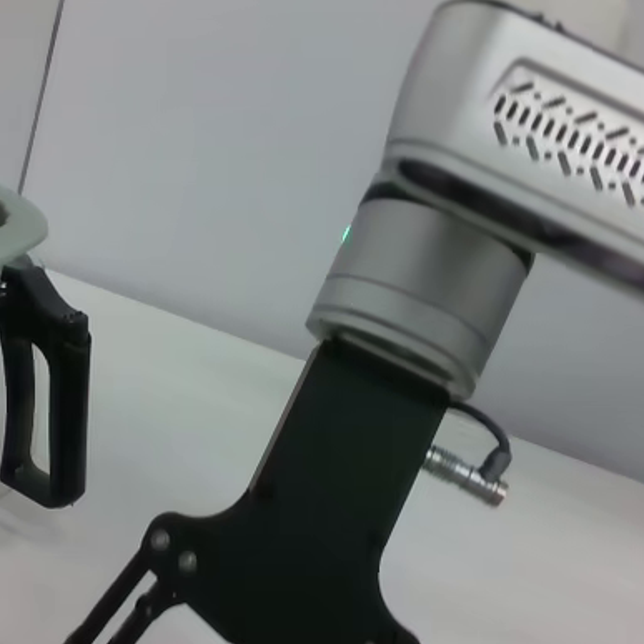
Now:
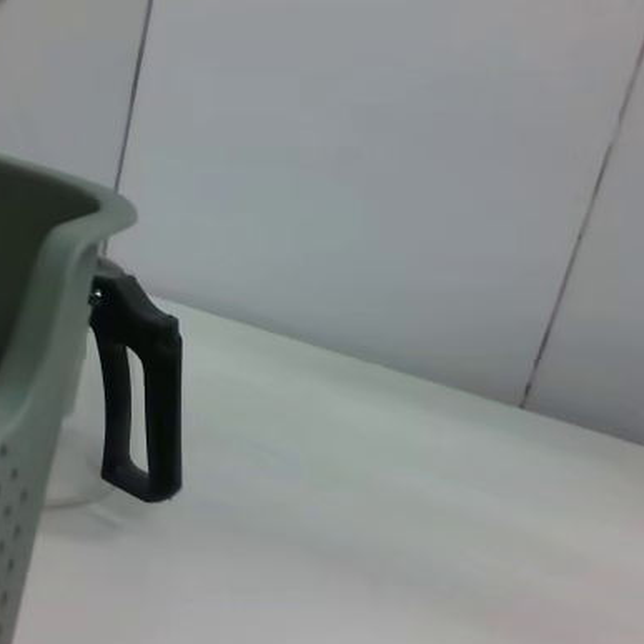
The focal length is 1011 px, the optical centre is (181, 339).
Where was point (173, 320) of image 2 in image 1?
[83, 317]
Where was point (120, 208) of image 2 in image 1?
[29, 221]
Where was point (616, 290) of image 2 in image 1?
[524, 292]
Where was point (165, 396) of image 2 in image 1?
[71, 398]
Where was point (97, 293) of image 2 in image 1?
[2, 286]
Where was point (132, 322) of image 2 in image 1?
[38, 317]
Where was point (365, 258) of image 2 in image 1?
[280, 247]
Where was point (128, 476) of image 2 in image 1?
[29, 480]
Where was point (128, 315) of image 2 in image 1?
[35, 310]
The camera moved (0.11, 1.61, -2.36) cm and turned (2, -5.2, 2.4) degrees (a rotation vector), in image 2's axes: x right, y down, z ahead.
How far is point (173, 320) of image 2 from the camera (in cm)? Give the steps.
In image 1: (83, 317)
Lens distortion: small
Without the rotation = (83, 317) rotated by (-2, 5.2, -2.4) degrees = (175, 355)
Shift in y = 355 - 320 = 35 px
Pixels from centre = 355 - 339 = 16 px
Depth = (focal length · move down - pixels from centre · move ahead) / shift = (1011 · 1.61 - 16 · (-2.36)) / 35 = (1627.71 - (-37.76)) / 35 = 1665.47 / 35 = 47.6 cm
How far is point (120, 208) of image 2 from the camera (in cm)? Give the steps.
In image 1: (29, 221)
Lens distortion: small
Without the rotation = (29, 221) rotated by (-2, 5.2, -2.4) degrees = (118, 262)
Shift in y = 262 - 208 = 54 px
Pixels from centre = 262 - 339 = -77 px
Depth = (focal length · move down - pixels from centre · move ahead) / shift = (1011 · 1.61 - (-77) · (-2.36)) / 54 = (1627.71 - 181.72) / 54 = 1445.99 / 54 = 26.8 cm
